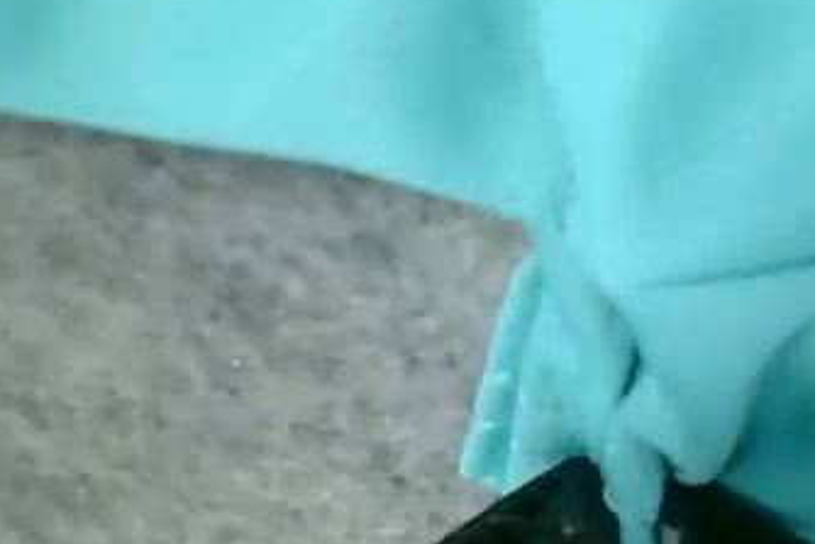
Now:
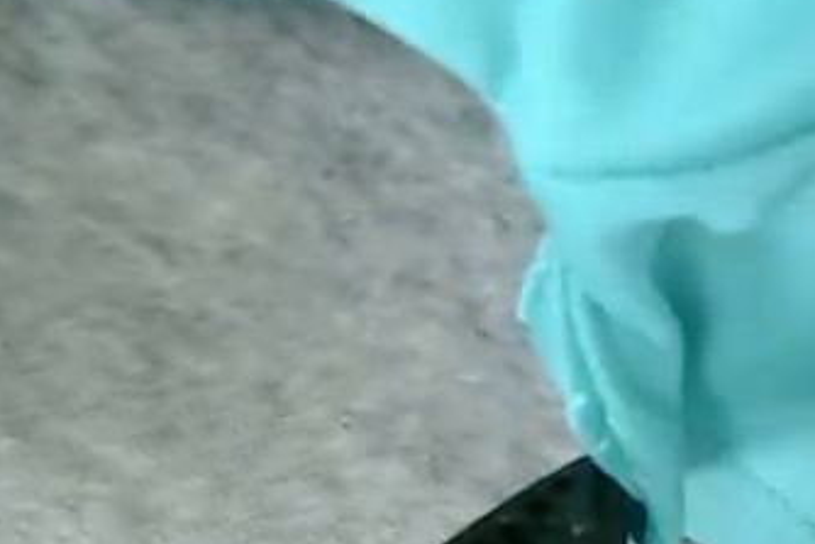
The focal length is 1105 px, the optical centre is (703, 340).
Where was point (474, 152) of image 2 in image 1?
[376, 283]
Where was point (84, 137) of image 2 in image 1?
out of view
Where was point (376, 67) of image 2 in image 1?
[259, 194]
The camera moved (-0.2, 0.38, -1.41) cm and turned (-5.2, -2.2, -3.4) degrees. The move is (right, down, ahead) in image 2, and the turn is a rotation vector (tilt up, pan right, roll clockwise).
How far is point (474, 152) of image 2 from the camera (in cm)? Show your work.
Same point in image 1: (376, 283)
Lens distortion: small
Without the rotation = (376, 283) rotated by (5.2, 2.2, 3.4) degrees = (426, 165)
Parallax in x = 426 - 474 = -48 px
Pixels from centre = 426 - 703 = -277 px
Depth = (focal length · move right - pixels from centre · move ahead) / parallax = (1105 · (-0.2) - (-277) · (-1.41)) / (-48) = (-221 - 390.57) / (-48) = -611.57 / (-48) = 12.7 cm
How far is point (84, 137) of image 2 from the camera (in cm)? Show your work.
Same point in image 1: out of view, so can't triangulate
Estimated depth ≈ 13.3 cm
